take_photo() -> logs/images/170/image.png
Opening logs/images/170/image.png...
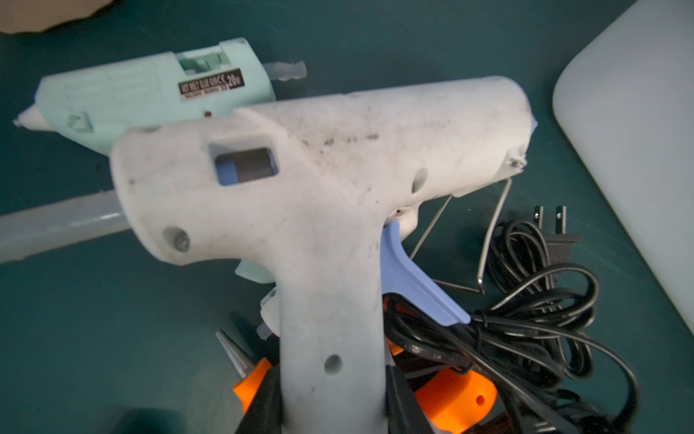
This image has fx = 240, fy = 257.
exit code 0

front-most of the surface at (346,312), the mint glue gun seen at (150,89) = the surface at (346,312)
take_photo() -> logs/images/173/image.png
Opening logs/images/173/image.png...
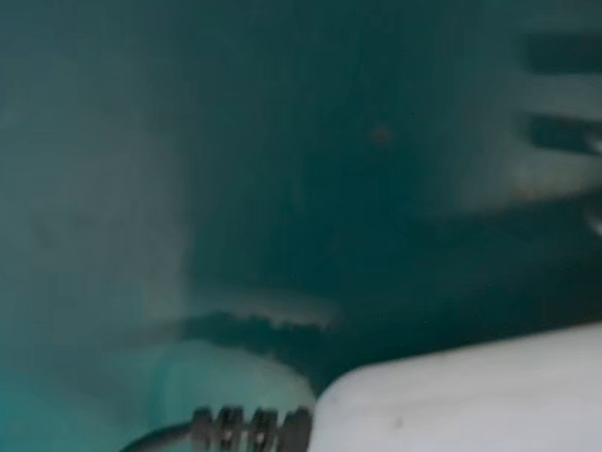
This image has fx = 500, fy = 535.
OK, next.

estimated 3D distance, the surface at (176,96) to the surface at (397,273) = 45 mm
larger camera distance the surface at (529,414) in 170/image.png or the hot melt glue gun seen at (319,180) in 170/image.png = the surface at (529,414) in 170/image.png
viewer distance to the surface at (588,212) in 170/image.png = 157 mm
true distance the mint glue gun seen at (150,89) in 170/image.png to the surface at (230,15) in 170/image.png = 62 mm
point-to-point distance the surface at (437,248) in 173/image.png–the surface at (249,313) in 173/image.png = 37 mm
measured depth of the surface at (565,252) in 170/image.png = 143 mm
